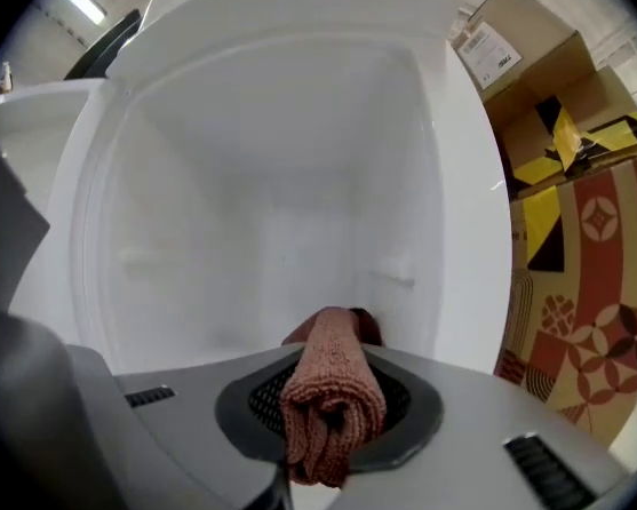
Query: Point 209,221 or point 335,109: which one is nearer the camera?
Result: point 335,109
Query: quick check: point 423,116 or point 255,165 closer to cam?
Result: point 423,116
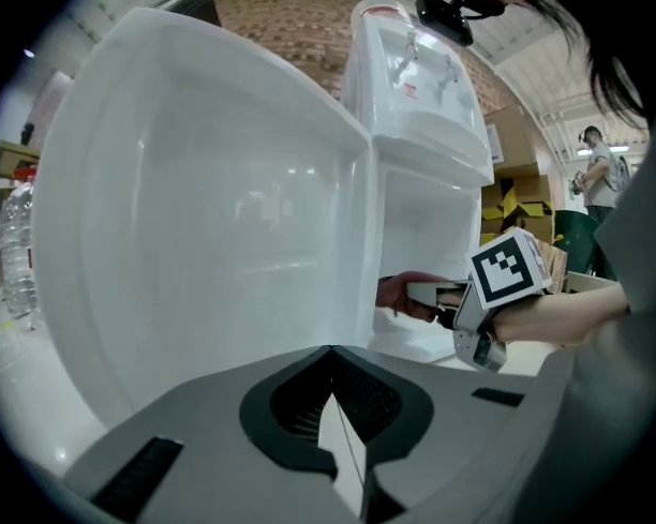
Query: Point 460,343 or point 211,213: which one is nearer the camera?
Result: point 211,213
Query: quick check: point 263,223 or point 208,191 closer to cam?
Result: point 208,191
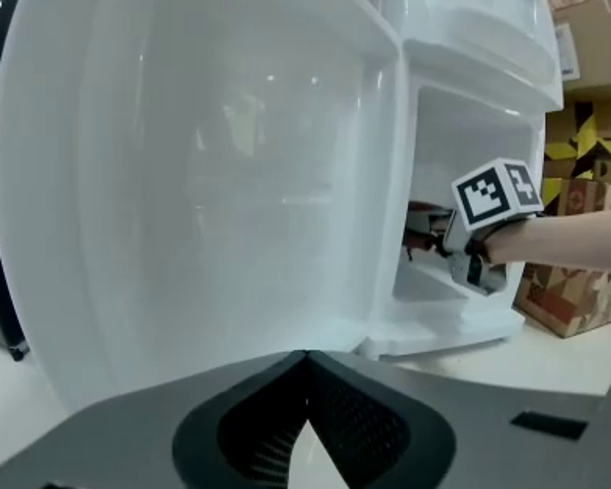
Query: Point 302,147 or point 480,177: which one is nearer the camera?
Result: point 302,147
Query: quick check: point 372,311 or point 205,396 closer to cam?
Result: point 205,396
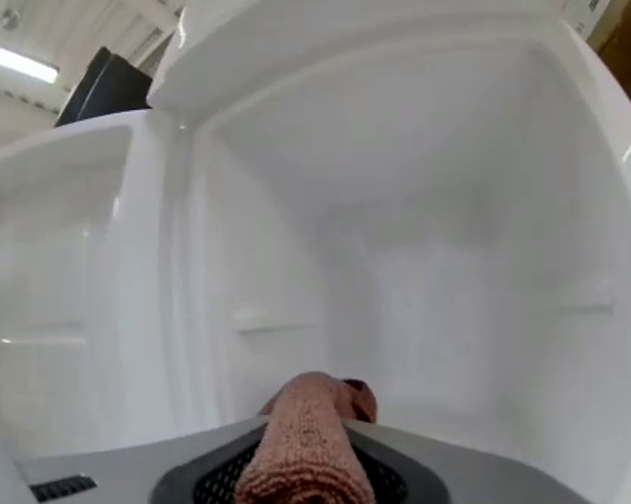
Query: Point 258,163 or point 378,97: which one is nearer the camera?
Result: point 378,97
Query: quick check: point 245,323 or point 249,219 closer to cam?
Result: point 245,323
